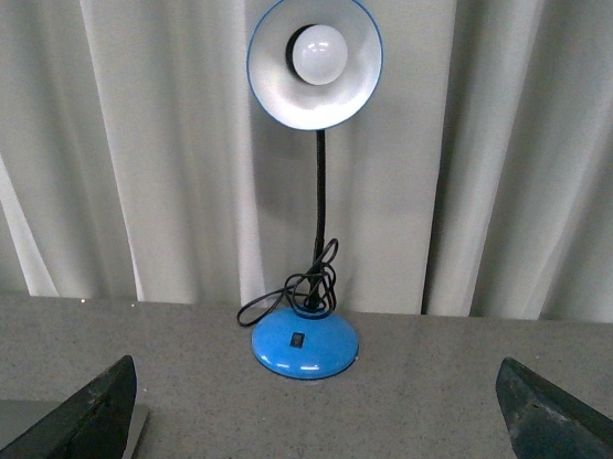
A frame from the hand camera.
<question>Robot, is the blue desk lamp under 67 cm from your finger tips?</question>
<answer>yes</answer>
